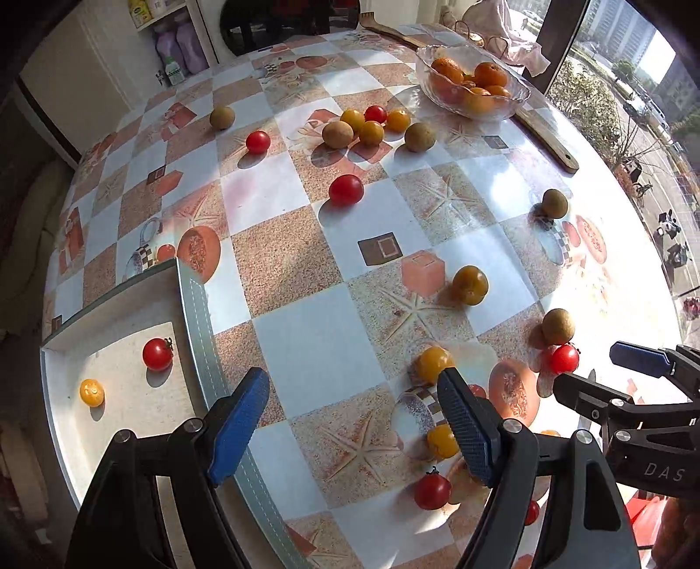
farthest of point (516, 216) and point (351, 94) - point (351, 94)
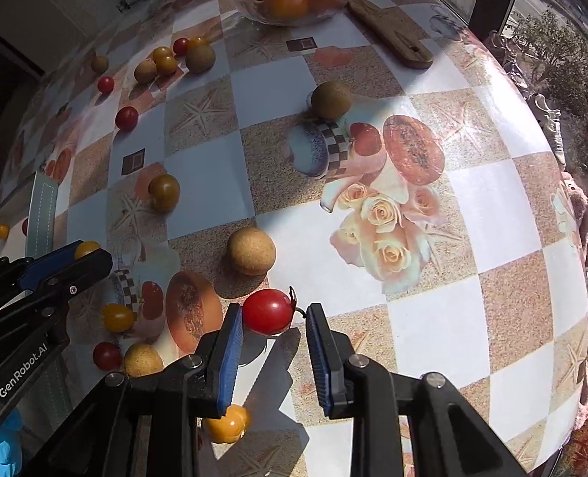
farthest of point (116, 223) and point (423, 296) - point (116, 223)
